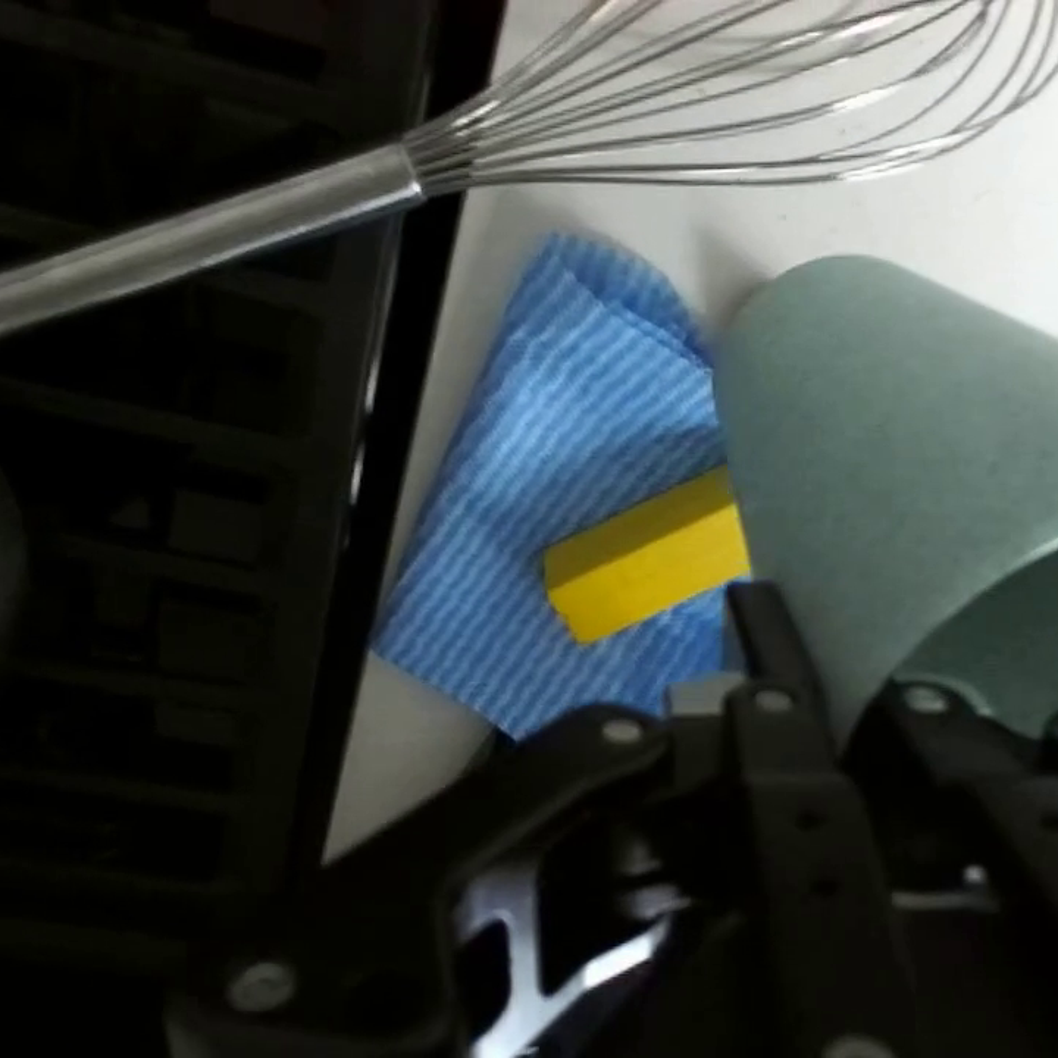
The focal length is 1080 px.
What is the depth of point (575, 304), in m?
0.322
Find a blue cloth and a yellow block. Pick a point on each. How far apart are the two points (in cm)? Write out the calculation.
Blue cloth: at (589, 423), depth ~ 35.5 cm
Yellow block: at (661, 553), depth ~ 35.6 cm
Offset in the image plane ~ 4.9 cm
Depth offset = 35.6 - 35.5 = 0.1 cm
Total distance = sqrt(offset in the image plane**2 + depth offset**2) = sqrt(4.9**2 + 0.1**2) = 4.9 cm
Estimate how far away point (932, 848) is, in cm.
10.9
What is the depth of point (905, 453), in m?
0.151
